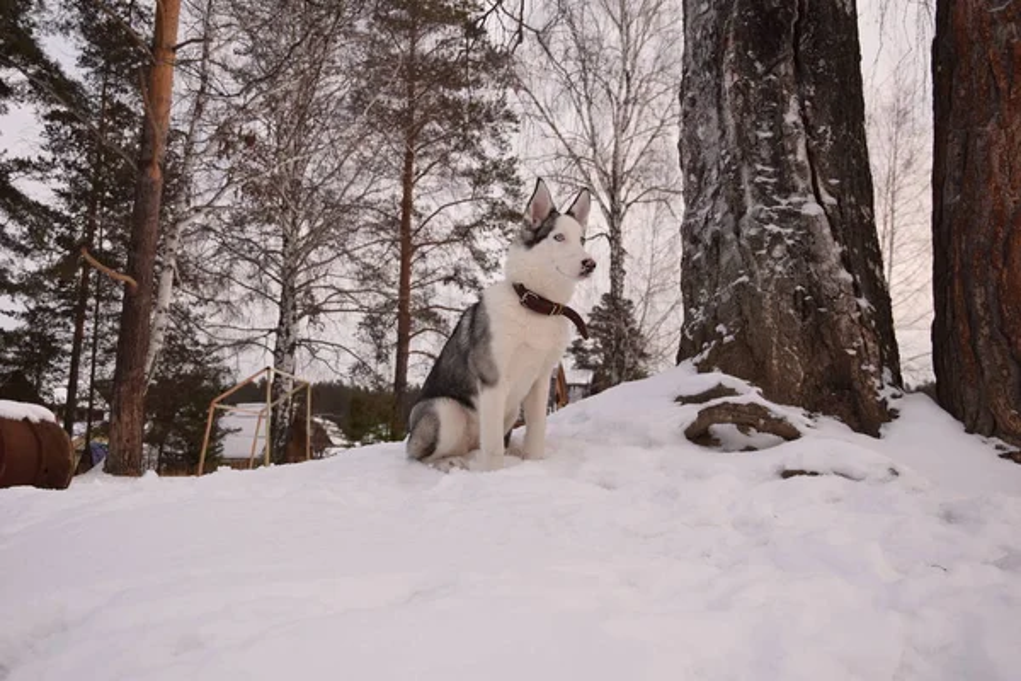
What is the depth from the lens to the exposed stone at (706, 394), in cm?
343.9
